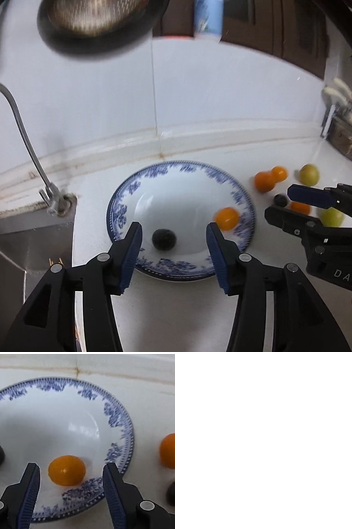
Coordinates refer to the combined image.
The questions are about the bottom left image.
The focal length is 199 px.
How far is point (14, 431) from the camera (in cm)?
23.9
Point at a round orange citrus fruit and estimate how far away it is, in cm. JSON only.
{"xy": [67, 470], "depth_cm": 17.2}
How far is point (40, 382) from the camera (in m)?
0.30
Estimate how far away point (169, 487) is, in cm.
15.9
